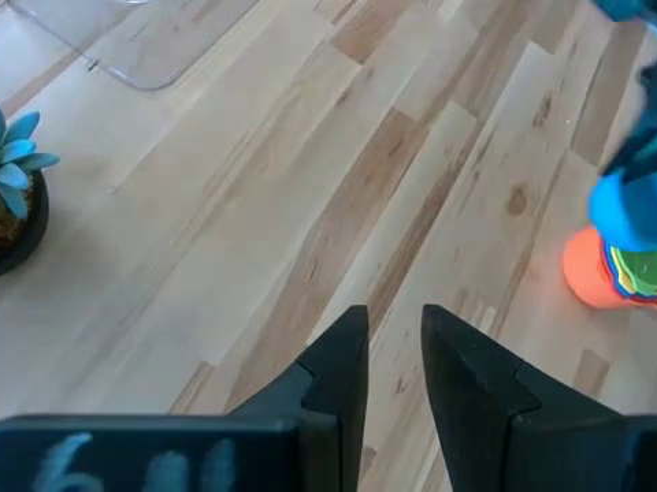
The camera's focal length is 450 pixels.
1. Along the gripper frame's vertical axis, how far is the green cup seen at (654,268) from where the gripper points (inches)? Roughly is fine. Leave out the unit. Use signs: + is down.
3
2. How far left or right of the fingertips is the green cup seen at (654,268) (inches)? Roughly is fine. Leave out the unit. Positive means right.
9
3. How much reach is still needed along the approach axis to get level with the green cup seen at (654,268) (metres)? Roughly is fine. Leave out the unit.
0.25
